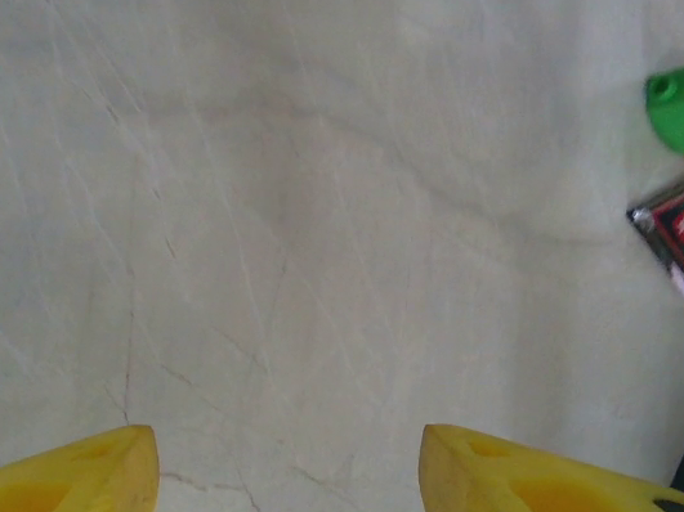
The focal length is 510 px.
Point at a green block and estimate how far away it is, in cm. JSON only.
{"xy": [678, 88], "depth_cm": 21.0}
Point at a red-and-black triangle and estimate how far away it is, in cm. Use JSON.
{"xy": [676, 234], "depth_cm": 22.1}
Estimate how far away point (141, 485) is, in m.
0.083
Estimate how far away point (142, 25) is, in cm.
13.8
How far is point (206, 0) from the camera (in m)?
0.145
